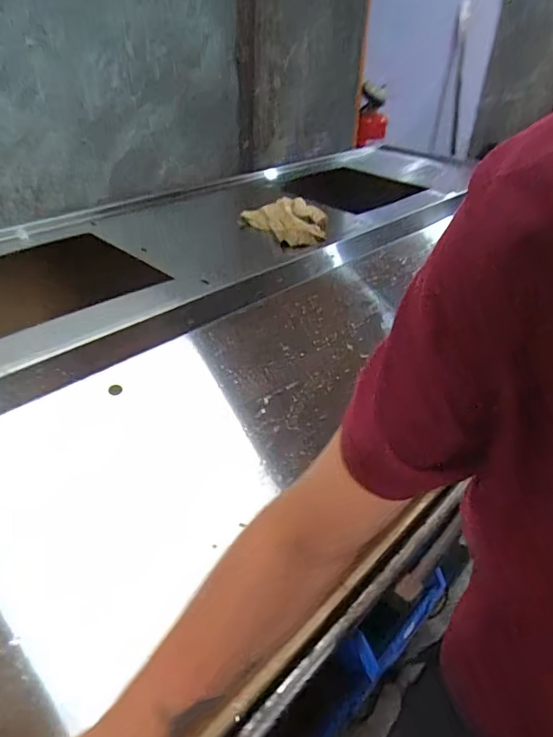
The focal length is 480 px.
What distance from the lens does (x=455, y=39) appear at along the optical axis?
2.354m

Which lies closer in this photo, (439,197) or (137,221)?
(137,221)

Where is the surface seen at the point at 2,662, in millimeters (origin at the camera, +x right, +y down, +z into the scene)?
(-242, 259, 429)

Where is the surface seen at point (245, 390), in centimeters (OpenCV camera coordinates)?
(-4.3, 3.1, 68.2)

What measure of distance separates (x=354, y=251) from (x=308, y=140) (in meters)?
1.097

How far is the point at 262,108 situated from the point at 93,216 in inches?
35.87

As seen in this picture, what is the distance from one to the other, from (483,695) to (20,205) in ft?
5.050

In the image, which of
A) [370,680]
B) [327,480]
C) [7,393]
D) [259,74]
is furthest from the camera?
[259,74]

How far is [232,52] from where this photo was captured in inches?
65.35

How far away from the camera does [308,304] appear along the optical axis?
0.833 meters

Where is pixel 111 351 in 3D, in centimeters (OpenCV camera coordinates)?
(-21.7, -2.2, 63.1)

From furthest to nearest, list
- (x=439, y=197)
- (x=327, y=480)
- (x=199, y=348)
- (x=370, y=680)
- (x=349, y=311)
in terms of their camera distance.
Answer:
(x=439, y=197)
(x=370, y=680)
(x=349, y=311)
(x=199, y=348)
(x=327, y=480)

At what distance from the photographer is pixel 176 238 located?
1.187 meters

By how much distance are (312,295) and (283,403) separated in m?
0.247

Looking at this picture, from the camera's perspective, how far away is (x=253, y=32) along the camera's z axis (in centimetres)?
144.3

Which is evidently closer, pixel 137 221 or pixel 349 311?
pixel 349 311

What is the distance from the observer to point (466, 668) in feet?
1.569

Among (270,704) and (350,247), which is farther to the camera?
(350,247)

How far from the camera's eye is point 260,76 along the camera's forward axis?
1531 mm

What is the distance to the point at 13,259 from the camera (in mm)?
880

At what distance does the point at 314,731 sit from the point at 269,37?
1.797 metres

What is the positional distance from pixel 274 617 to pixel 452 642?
24.4 centimetres

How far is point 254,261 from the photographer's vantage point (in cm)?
86.4
